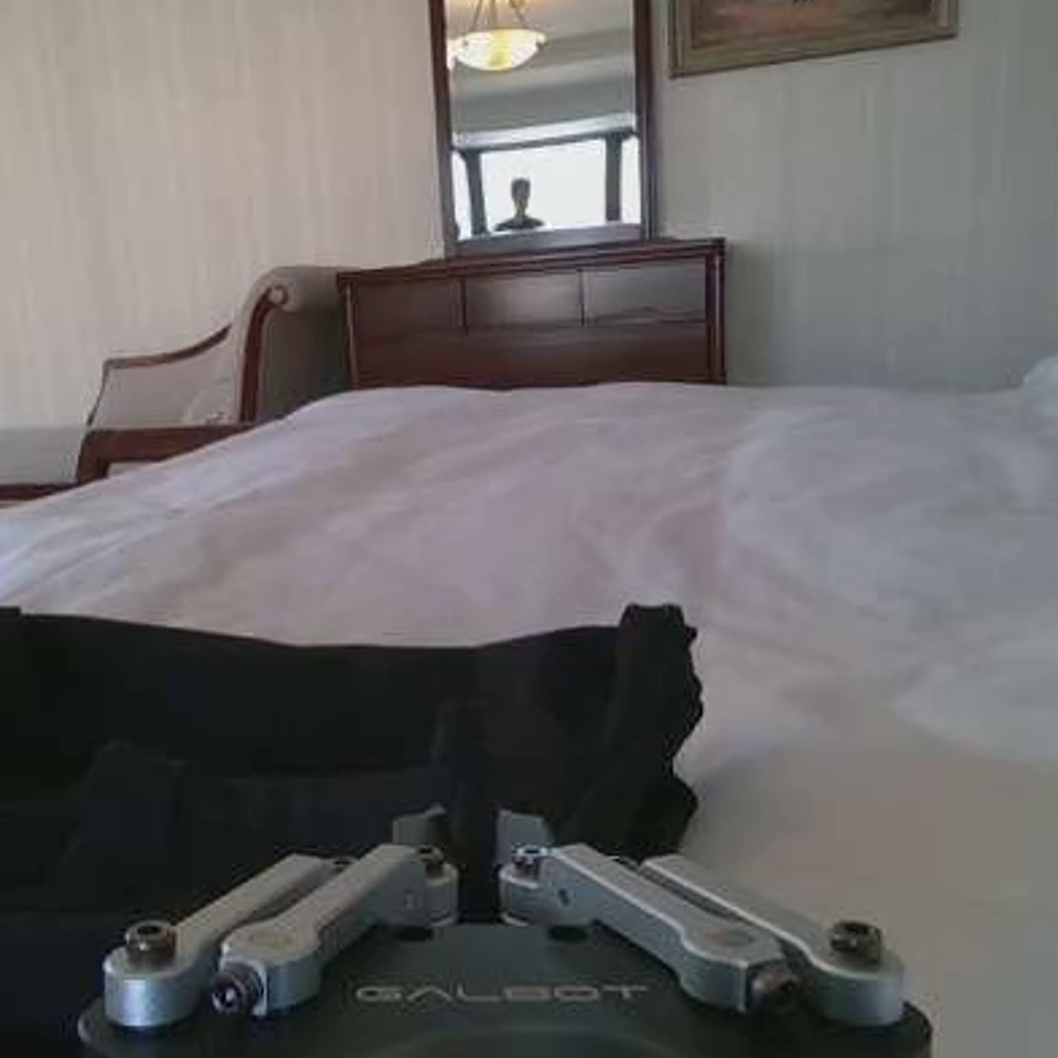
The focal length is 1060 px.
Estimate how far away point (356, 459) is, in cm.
98.8
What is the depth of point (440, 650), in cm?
40.6
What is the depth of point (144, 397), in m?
3.931
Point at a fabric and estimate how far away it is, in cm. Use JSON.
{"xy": [992, 617], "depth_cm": 49.2}
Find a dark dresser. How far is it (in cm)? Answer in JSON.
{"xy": [620, 313], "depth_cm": 301.5}
